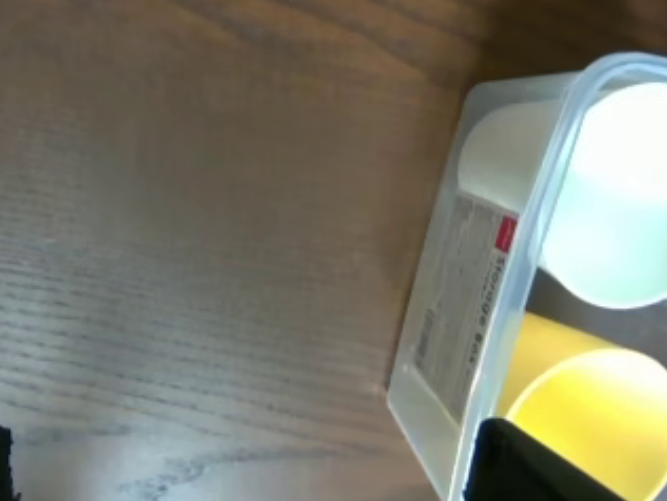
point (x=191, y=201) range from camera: 294 mm.
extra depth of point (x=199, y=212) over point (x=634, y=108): 54 mm.
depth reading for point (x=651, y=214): 257 mm.
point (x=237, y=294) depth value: 312 mm.
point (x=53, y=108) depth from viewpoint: 268 mm.
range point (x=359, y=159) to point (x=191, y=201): 78 mm.
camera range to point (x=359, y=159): 311 mm.
